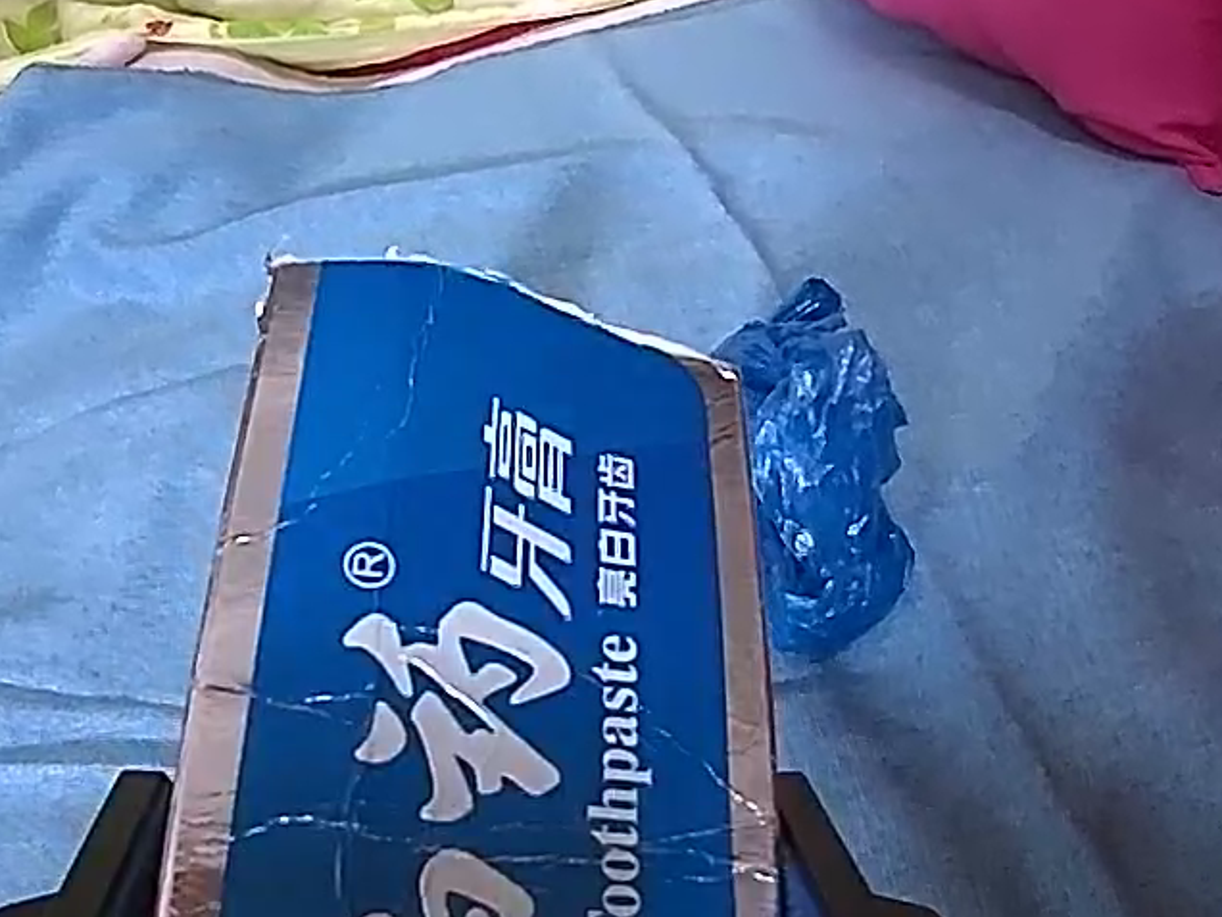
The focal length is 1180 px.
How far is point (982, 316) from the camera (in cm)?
38.8
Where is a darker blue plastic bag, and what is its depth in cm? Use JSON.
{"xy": [829, 412], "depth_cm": 27.7}
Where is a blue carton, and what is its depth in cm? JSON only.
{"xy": [475, 854], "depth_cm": 9.6}
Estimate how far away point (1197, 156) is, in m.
0.419
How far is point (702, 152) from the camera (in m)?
0.523
